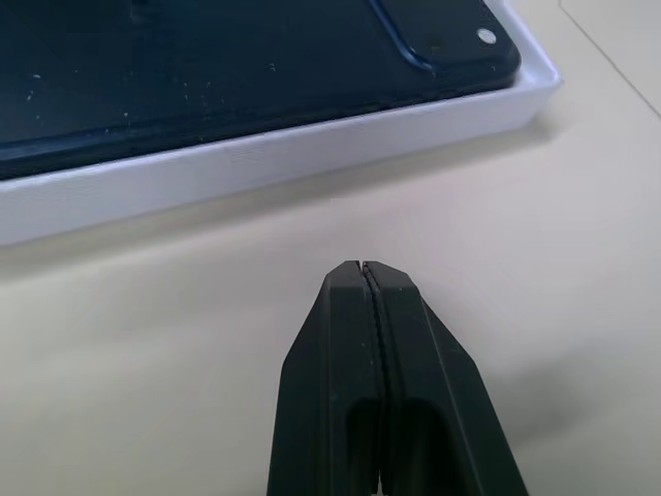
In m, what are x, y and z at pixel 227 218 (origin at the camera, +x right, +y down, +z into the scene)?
(-0.027, -0.008, 0.115)

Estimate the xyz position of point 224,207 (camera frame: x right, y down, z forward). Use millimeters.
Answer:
(-29, -12, 116)

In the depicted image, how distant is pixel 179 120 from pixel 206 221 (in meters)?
0.028

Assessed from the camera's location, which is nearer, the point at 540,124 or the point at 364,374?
the point at 364,374

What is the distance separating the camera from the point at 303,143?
0.110m

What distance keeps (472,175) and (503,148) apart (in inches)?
0.75

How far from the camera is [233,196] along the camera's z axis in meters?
0.118

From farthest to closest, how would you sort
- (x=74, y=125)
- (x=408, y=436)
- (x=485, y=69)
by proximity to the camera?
(x=485, y=69)
(x=74, y=125)
(x=408, y=436)

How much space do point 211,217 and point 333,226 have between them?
0.034 m

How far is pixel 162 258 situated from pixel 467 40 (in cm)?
11.6

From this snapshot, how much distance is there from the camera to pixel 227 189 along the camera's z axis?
116 millimetres

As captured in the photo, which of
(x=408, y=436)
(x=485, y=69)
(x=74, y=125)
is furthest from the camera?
(x=485, y=69)

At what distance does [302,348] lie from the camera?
0.222ft

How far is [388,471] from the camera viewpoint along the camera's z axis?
0.202 feet

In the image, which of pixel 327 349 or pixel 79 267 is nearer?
pixel 327 349

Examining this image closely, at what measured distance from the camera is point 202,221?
0.373 feet

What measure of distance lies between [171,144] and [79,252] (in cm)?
3.8

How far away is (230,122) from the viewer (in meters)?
0.101

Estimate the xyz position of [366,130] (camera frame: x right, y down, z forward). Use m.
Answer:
(0.012, -0.033, 0.116)

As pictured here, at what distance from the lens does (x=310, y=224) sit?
117mm

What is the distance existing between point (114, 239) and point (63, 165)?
24mm

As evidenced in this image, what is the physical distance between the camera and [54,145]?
0.295 feet
